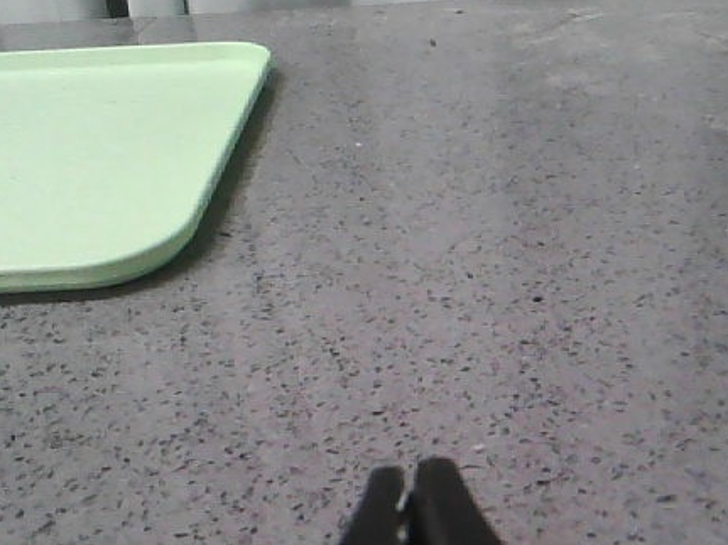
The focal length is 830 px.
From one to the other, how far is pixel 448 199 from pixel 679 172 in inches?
3.76

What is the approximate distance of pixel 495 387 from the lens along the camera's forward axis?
228 mm

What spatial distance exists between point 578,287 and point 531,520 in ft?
0.33

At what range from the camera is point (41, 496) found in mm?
208

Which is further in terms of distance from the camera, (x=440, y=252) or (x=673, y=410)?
(x=440, y=252)

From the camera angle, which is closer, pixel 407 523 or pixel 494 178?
pixel 407 523

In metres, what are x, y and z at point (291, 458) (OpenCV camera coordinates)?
(-0.018, 0.047, 0.211)

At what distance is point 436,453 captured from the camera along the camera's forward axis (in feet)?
0.68

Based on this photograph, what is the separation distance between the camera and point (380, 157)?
0.37 metres

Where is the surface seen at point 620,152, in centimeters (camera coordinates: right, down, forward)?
(11.1, -5.2, 35.6)

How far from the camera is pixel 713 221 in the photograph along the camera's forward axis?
0.30 meters

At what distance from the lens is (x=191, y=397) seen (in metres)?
0.24

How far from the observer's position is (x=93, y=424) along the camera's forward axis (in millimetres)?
230

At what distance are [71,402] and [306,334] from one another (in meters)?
0.07

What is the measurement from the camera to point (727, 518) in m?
0.18

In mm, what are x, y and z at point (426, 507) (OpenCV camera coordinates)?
(7, 28, 97)

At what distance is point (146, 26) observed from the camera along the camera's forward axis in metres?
0.62

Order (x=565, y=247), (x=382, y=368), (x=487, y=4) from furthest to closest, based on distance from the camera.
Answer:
(x=487, y=4)
(x=565, y=247)
(x=382, y=368)

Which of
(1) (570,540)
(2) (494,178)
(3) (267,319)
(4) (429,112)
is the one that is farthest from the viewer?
(4) (429,112)

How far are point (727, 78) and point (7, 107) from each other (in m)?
0.38

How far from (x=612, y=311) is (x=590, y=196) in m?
0.08

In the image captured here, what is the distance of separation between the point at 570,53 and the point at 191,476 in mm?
368

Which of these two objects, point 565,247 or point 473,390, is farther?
point 565,247
